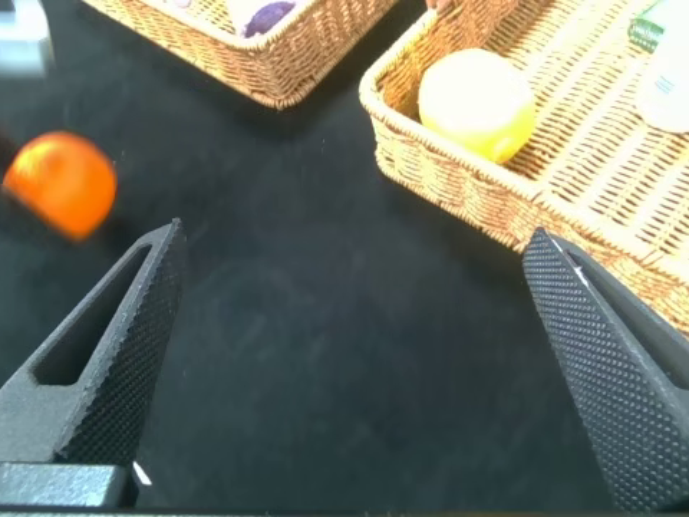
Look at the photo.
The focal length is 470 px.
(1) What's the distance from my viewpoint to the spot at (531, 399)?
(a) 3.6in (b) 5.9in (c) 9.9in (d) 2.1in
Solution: (c) 9.9in
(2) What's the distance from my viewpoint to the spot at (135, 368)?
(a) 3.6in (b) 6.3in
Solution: (a) 3.6in
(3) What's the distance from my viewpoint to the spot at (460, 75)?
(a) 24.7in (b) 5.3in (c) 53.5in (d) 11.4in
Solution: (d) 11.4in
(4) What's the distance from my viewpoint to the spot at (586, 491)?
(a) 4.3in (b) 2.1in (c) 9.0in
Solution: (c) 9.0in
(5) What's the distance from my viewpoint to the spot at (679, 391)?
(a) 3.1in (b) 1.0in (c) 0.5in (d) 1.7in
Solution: (a) 3.1in
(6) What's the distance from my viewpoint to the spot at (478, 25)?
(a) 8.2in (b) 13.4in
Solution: (b) 13.4in
